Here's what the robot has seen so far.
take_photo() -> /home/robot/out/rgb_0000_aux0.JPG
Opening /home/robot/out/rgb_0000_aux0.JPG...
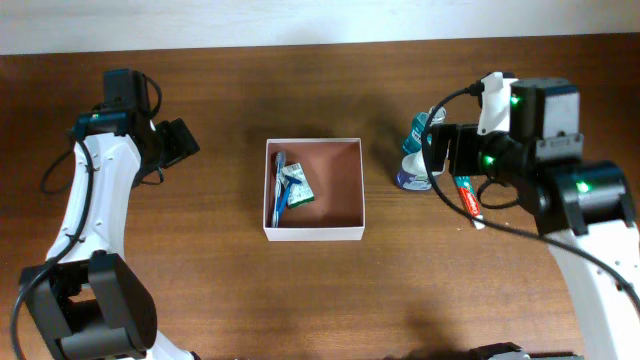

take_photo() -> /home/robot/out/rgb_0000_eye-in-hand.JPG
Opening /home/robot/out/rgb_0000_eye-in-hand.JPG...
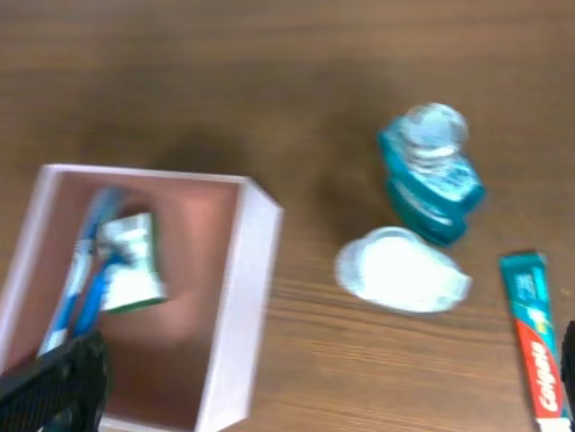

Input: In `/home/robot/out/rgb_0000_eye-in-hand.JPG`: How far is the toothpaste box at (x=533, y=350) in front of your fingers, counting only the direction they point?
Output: Roughly 184mm.
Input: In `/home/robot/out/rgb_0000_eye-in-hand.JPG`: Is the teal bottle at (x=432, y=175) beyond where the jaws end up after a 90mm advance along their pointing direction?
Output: Yes.
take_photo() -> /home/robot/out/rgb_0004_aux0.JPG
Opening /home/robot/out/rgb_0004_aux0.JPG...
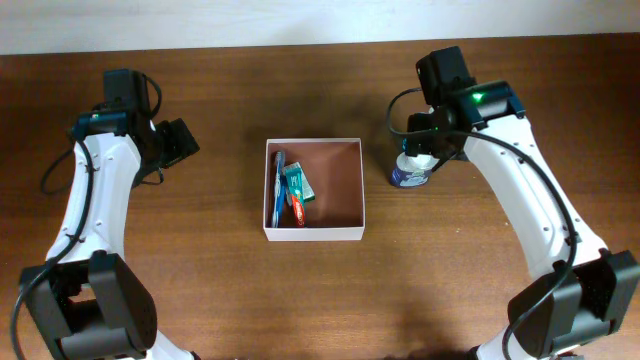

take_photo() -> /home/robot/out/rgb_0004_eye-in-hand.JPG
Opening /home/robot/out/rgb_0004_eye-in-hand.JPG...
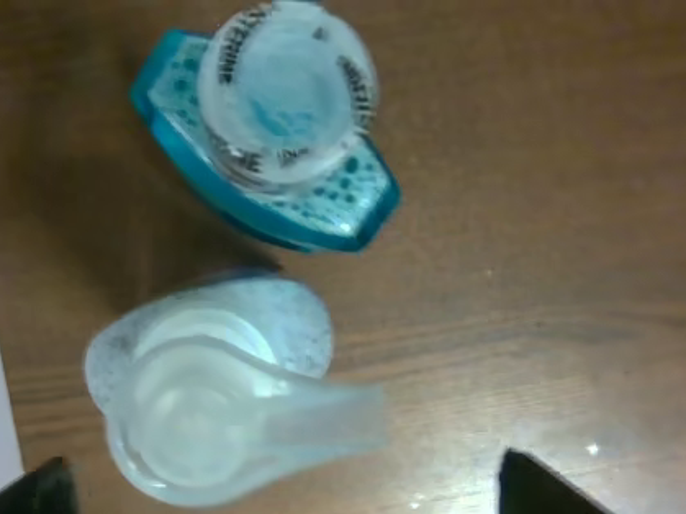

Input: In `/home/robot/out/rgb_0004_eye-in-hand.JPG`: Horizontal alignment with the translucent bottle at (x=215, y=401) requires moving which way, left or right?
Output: Left.
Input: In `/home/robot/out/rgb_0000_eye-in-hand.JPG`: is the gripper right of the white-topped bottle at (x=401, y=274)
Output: No.
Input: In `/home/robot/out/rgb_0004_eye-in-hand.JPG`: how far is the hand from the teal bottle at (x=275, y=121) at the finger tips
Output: Roughly 64mm.
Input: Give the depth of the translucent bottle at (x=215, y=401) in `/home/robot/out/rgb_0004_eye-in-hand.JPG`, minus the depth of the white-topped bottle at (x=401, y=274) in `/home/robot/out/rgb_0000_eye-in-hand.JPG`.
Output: -118mm.
